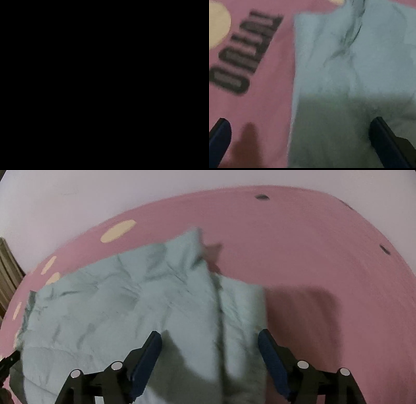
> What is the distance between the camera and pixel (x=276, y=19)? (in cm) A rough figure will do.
19 cm
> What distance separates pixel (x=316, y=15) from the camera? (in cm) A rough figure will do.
18 cm
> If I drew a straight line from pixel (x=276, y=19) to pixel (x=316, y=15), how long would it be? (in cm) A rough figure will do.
4 cm
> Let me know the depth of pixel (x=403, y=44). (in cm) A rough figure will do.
18 cm
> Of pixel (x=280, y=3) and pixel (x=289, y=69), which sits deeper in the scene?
Pixel (x=280, y=3)
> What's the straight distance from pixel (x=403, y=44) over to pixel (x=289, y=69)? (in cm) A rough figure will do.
12 cm
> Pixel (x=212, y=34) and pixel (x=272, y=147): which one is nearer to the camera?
Pixel (x=272, y=147)
